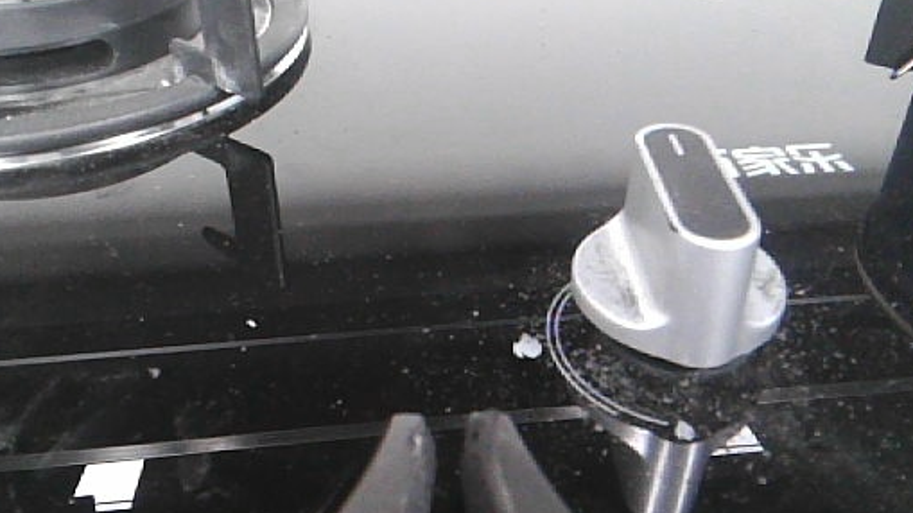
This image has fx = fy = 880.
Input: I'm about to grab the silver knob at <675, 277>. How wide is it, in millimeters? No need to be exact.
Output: Approx. 37 millimetres.
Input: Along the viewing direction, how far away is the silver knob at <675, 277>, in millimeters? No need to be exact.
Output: Approx. 160 millimetres.
